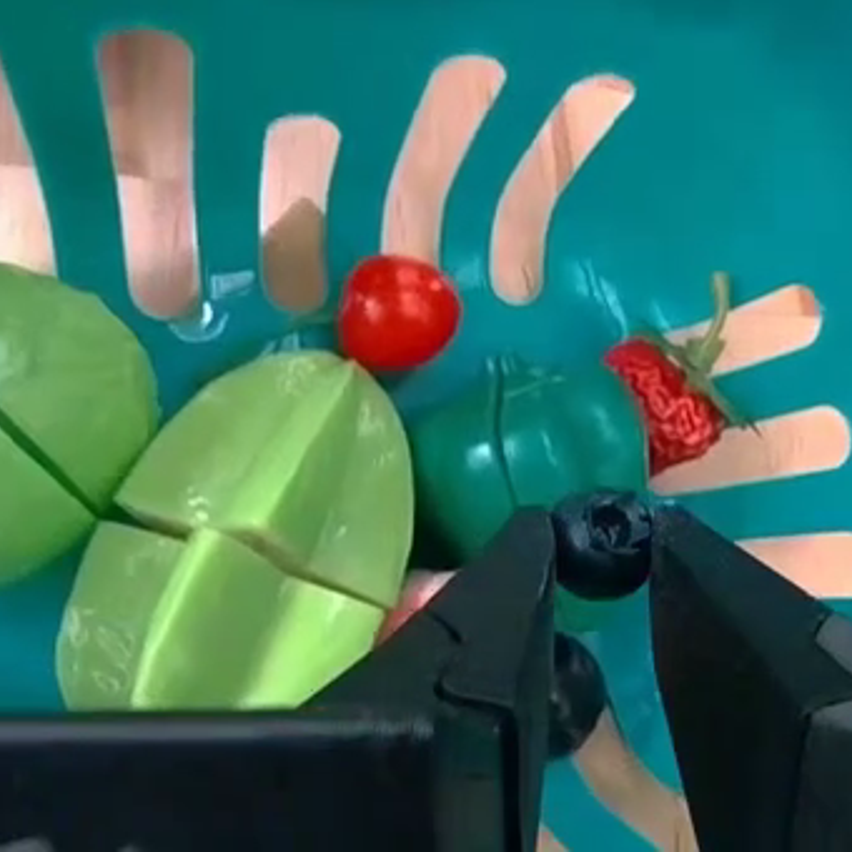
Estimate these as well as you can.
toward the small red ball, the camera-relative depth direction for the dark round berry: farther
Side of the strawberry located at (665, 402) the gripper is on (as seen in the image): left
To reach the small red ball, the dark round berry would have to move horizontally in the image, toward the left.
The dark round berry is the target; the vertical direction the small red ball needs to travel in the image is down.
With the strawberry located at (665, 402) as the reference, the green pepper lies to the left in the picture.
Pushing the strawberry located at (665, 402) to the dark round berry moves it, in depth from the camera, closer
